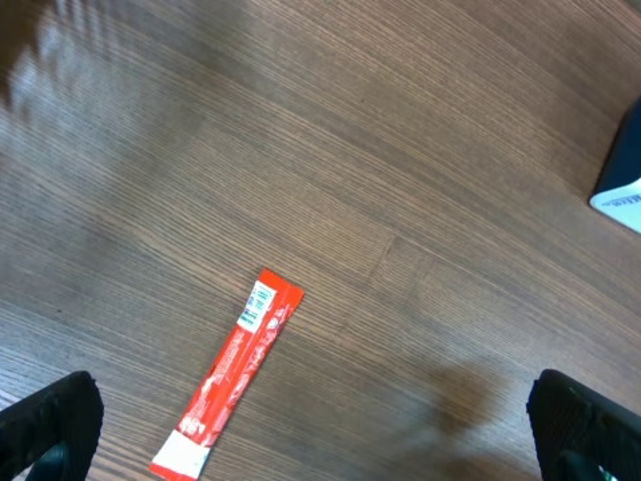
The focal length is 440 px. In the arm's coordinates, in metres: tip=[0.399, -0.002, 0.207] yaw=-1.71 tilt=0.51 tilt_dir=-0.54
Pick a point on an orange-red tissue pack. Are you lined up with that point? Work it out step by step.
Orange-red tissue pack: pixel (277, 295)
Spot straight below the gripper: (249, 291)
Offset right in the image ≈ 0.020 m
Offset up in the image ≈ -0.002 m
Image right, in the arm's axes = (cos(yaw), sin(yaw)) = (cos(-1.71), sin(-1.71)) = (-0.139, -0.990)
Image up, in the arm's axes = (-sin(yaw), cos(yaw)) = (0.990, -0.139)
Move = offset right × image right + offset up × image up = 0.020 × (-0.139, -0.990) + (-0.002) × (0.990, -0.139) = (-0.005, -0.020) m
Target = tip + move = (0.399, -0.002) + (-0.005, -0.020) = (0.394, -0.022) m
Length of the move = √((-0.005)² + (-0.020)²) = 0.021 m
Lined up (within 0.02 m)? 0.021 ≥ 0.02, so no
